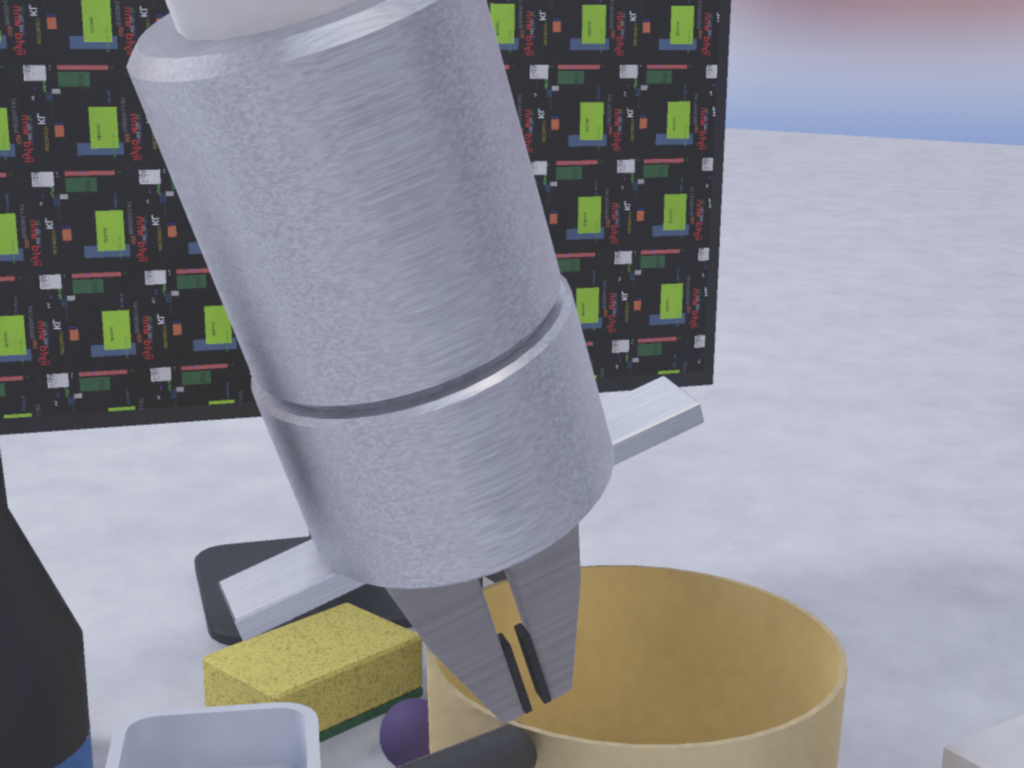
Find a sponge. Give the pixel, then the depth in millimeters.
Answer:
(322, 668), 809 millimeters

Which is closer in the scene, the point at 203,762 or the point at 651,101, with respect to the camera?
the point at 203,762

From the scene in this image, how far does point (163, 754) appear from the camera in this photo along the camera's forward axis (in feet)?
2.515

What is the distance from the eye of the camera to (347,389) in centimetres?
26.1

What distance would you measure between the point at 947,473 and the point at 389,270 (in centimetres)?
113.8

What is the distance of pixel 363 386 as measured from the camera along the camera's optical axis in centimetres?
26.0

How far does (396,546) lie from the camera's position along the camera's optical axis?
0.278 meters

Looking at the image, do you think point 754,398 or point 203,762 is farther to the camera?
point 754,398

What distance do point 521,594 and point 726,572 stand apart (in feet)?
2.498

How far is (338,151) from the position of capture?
237 mm

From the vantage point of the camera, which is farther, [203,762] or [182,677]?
[182,677]

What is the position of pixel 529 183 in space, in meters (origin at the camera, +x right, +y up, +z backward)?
(0.003, 0.038, -0.269)

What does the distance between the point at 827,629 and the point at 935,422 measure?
0.827 m

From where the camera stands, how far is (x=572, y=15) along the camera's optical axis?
96.9cm

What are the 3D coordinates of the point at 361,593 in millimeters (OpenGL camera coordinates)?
(-106, -148, -992)

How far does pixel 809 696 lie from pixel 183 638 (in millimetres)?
437

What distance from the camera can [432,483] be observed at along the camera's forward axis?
0.881ft

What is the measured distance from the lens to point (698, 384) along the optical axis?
1.068 m
